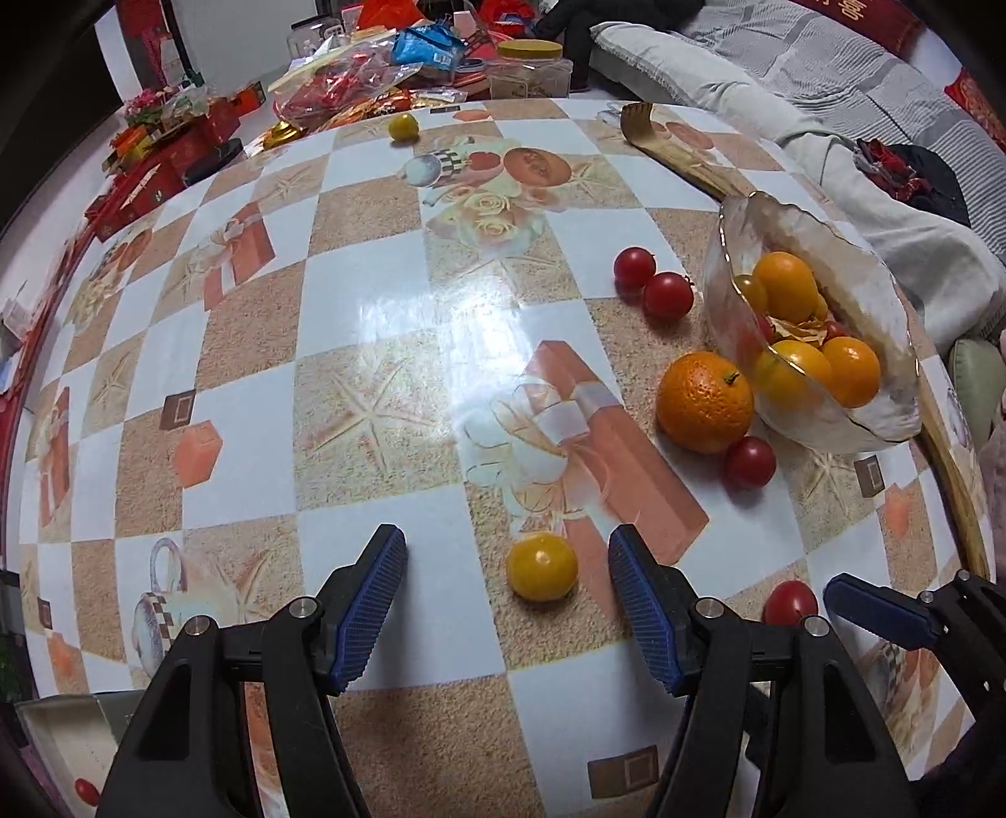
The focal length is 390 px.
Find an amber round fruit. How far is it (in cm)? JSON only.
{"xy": [539, 560], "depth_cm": 10.5}
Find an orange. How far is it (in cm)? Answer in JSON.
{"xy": [703, 396], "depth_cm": 11.5}
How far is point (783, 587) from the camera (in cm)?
10.5
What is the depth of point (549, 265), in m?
0.167
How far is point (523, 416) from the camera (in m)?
0.140
